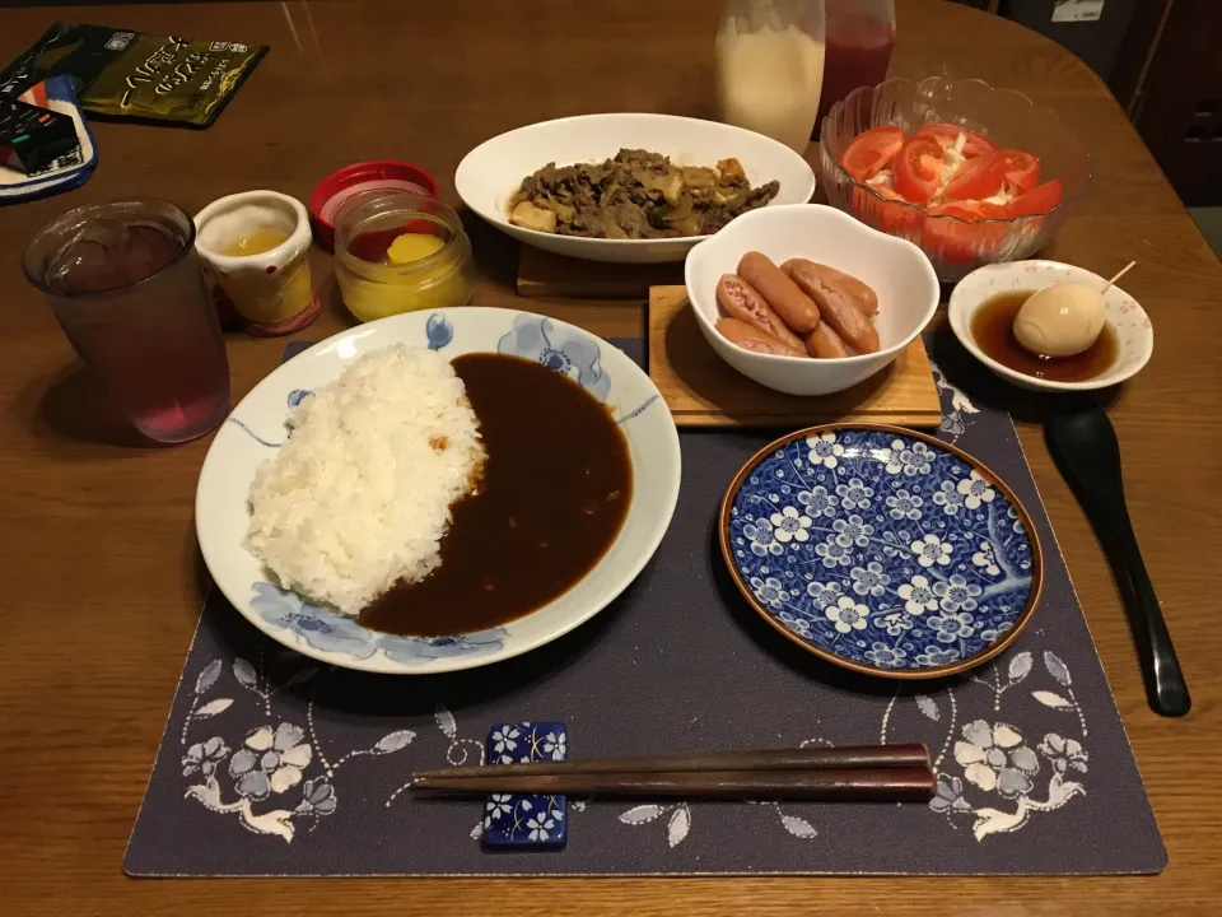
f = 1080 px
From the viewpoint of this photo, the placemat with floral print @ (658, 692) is 49.7 cm away.
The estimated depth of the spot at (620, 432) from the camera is 57.3 cm.
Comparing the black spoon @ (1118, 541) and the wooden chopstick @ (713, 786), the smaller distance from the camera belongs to the wooden chopstick.
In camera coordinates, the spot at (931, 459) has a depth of 57.0 cm.
